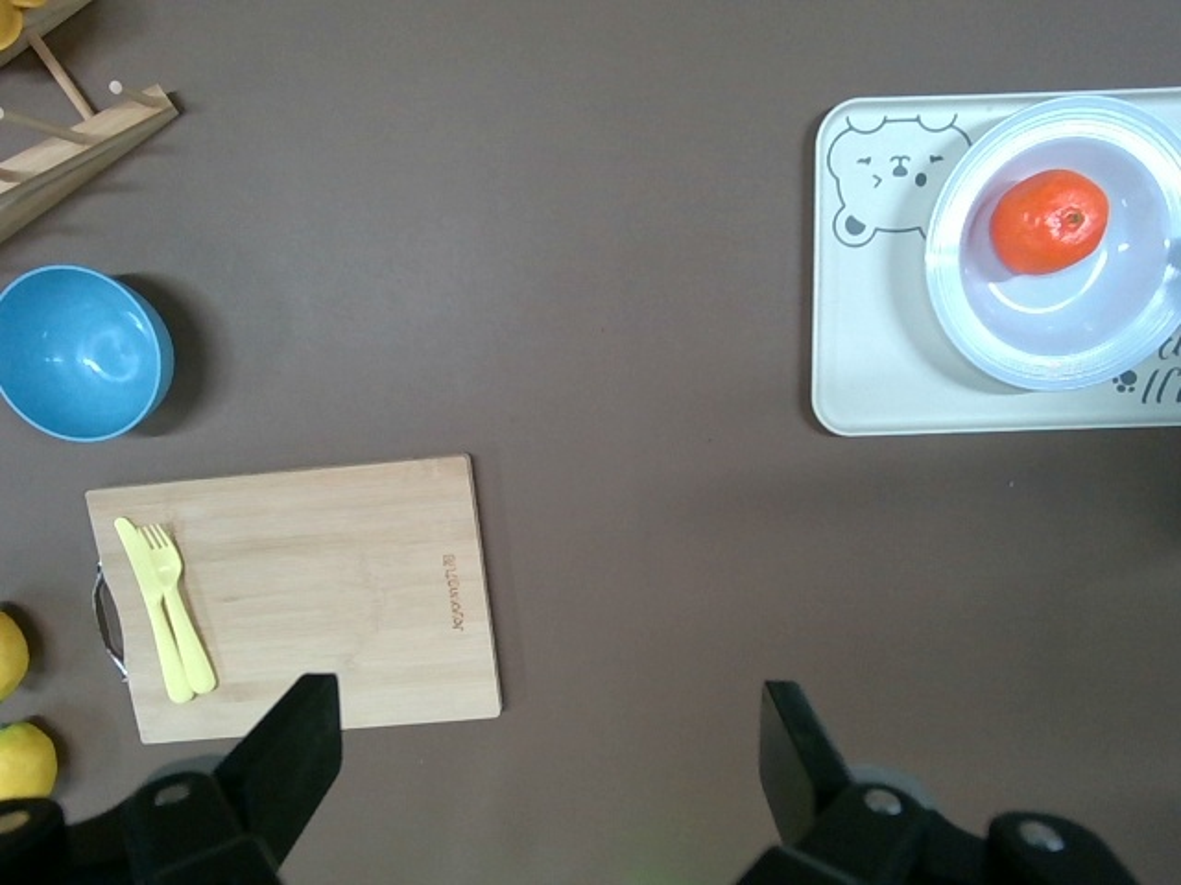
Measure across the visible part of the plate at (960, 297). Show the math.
True span ≈ 22.7 cm
Opposite edges: (1052, 100), (1052, 389)
Span in the image = 389 − 100 = 289 px
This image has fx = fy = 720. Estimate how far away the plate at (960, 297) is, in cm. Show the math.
Distance from the camera = focal length × true span / span in the image = 720 × 22.7 / 289 = 56.6 cm
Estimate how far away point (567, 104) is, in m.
0.56
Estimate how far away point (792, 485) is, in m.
0.61
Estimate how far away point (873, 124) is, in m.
0.56
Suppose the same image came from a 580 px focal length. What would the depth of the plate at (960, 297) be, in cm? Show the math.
Distance from the camera = focal length × true span / span in the image = 580 × 22.7 / 289 = 45.6 cm
